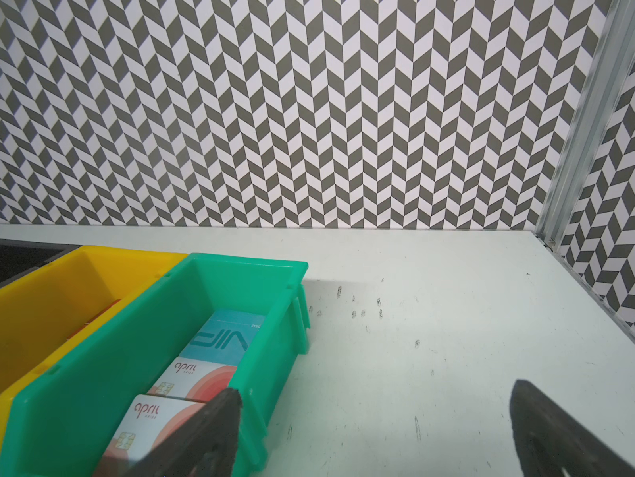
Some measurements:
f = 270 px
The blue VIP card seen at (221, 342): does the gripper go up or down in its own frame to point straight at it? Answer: Shift down.
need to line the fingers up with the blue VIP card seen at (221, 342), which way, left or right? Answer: Left!
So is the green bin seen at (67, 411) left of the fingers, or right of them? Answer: Should be left.
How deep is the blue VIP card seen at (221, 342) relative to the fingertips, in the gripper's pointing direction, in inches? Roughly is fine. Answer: About 5 in.
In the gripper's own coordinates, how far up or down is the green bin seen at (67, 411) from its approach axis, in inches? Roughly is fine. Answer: Move the gripper 3 in down.
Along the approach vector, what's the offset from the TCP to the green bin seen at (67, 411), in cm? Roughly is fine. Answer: Something like 4 cm.
